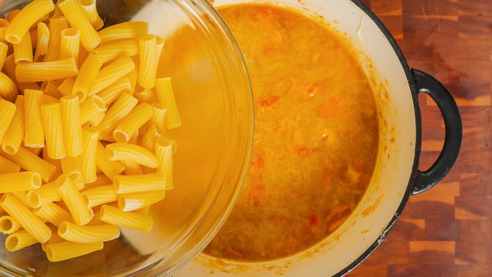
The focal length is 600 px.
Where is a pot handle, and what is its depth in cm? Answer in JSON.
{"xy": [450, 132], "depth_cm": 52.3}
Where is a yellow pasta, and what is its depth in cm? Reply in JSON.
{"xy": [46, 70], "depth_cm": 42.3}
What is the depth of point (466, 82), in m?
0.580
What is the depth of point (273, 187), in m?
0.552
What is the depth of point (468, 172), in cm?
58.9
